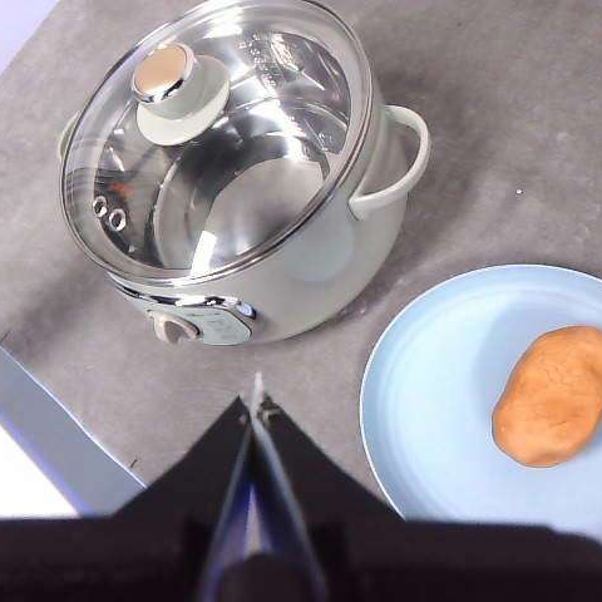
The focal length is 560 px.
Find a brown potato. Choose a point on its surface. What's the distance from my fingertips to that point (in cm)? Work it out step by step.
Where the fingertips would meet: pixel (254, 408), depth ≈ 13.4 cm
Brown potato: pixel (561, 385), depth ≈ 32.0 cm
Ahead = object depth − fingertip depth = 32.0 − 13.4 = 18.6 cm
Right of the fingertips ≈ 17.3 cm
Down from the fingertips ≈ 2.3 cm
Total distance = √(ahead² + right² + down²) = √(18.6² + 17.3² + 2.3²) = 25.5 cm
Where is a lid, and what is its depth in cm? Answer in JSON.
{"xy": [260, 138], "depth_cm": 51.0}
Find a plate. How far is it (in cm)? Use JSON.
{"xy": [440, 364], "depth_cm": 40.2}
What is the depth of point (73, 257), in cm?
59.6
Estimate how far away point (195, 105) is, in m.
0.356
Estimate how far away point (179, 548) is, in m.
0.054
